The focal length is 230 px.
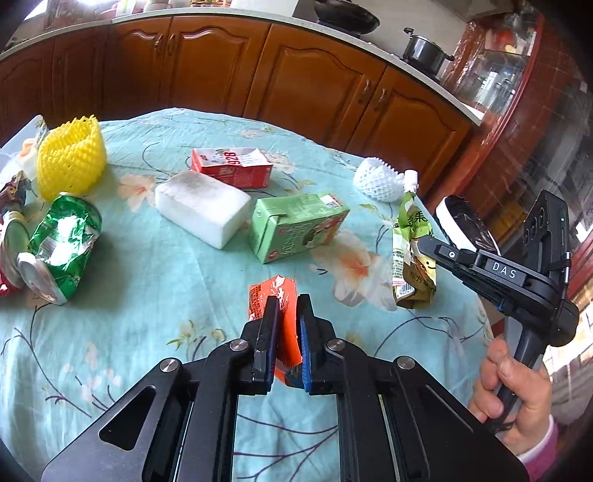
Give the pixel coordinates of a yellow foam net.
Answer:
(72, 158)

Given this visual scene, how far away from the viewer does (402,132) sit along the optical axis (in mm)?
766

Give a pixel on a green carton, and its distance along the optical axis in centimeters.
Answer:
[297,228], 18.2 centimeters

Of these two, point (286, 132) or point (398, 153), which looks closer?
point (286, 132)

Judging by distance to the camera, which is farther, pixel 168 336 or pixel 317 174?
pixel 317 174

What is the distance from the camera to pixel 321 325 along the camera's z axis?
0.093m

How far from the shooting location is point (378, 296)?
8.32 inches

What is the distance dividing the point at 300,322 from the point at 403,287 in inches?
4.60

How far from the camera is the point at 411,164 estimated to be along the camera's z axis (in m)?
0.853

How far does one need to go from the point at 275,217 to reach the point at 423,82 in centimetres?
89.6

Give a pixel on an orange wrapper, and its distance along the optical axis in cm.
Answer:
[287, 326], 9.8 cm

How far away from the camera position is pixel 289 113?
2.669ft

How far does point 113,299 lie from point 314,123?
2.975 feet

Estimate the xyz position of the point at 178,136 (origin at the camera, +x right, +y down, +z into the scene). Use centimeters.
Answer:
(-16.5, -16.5, 29.7)

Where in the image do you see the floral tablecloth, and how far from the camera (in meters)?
(148, 315), 0.133 meters

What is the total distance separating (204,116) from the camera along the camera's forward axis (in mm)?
503

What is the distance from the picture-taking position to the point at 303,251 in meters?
0.220

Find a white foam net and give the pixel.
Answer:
[378,180]

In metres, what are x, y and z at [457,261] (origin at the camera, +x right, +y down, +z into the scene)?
(0.146, 0.015, 0.153)

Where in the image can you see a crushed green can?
[61, 245]

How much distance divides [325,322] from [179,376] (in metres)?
0.063

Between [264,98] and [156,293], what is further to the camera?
[264,98]

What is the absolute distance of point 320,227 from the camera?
0.202 metres
